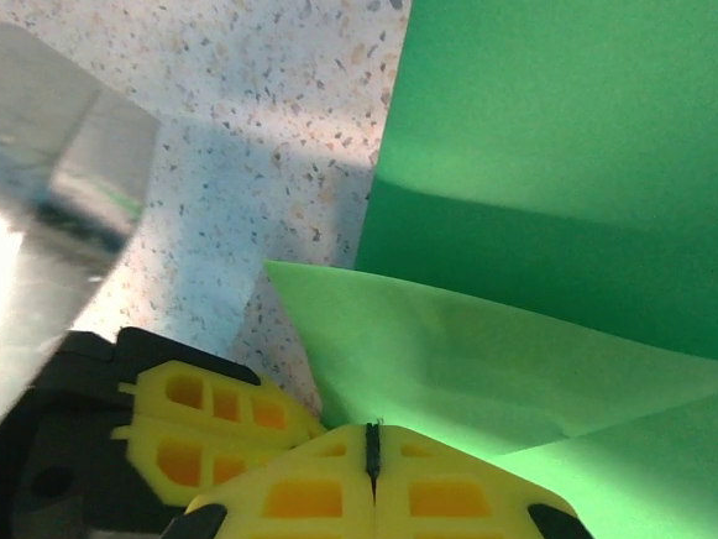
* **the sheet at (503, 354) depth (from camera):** 0.105 m
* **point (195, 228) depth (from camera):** 0.163 m
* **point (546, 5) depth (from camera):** 0.094 m
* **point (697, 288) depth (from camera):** 0.085 m
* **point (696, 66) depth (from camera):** 0.081 m
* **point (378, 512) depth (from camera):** 0.061 m
